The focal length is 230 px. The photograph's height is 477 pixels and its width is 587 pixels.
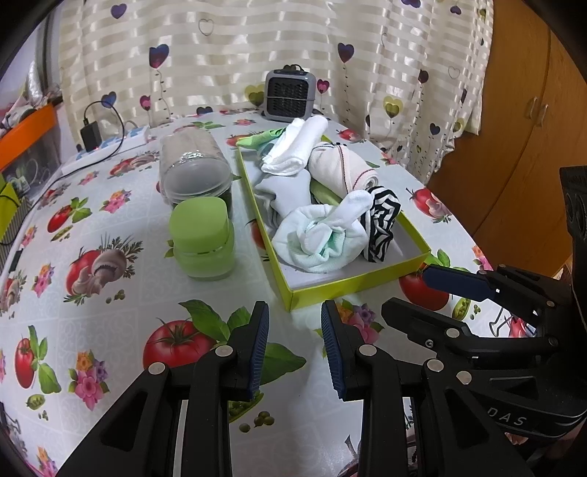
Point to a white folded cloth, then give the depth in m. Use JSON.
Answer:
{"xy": [294, 147], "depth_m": 0.199}

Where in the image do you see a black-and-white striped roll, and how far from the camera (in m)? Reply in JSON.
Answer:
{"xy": [380, 224], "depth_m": 0.206}

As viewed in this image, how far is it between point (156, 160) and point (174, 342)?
1.109 feet

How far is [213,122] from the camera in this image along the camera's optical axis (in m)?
0.48

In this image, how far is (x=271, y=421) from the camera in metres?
0.12

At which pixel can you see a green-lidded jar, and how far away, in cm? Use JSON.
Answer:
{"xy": [204, 239], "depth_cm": 15.3}

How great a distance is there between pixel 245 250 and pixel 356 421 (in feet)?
0.60

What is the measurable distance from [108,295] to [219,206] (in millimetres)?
149

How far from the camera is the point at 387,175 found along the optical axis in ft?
1.15

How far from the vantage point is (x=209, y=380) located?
6.1cm

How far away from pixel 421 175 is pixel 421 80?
42.7 cm

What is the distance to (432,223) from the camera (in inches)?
11.01

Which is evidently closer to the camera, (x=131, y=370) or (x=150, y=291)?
(x=131, y=370)

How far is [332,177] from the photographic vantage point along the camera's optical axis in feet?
0.69

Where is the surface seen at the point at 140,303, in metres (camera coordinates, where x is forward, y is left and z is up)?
(0.170, 0.140, -0.050)

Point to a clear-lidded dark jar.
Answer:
[196,173]

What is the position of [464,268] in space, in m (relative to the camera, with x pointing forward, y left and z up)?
(0.231, -0.222, -0.024)

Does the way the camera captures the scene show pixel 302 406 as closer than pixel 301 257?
Yes

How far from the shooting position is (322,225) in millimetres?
183

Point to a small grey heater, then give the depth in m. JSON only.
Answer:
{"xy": [290, 94], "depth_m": 0.427}

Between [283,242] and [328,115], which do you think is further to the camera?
[328,115]

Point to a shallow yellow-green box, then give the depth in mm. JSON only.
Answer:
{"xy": [352, 284], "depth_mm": 184}

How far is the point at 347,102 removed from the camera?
0.56 meters
